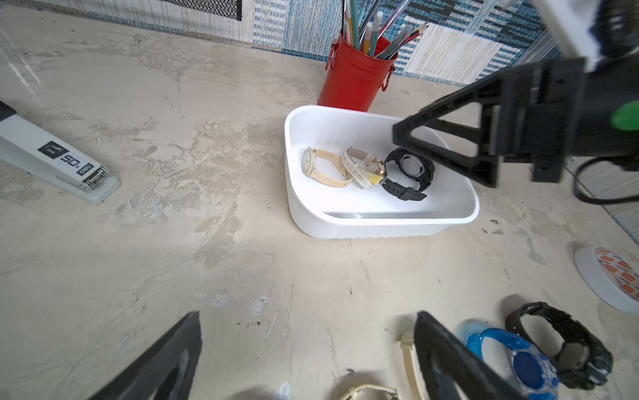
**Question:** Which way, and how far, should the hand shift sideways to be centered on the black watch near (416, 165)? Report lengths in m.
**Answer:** right 0.164 meters

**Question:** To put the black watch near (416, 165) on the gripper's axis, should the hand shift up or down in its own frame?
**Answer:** down

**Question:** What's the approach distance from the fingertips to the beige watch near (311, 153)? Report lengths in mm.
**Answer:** about 227 millimeters

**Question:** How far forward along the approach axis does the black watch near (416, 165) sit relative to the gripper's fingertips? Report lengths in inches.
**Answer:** about 10.3 inches

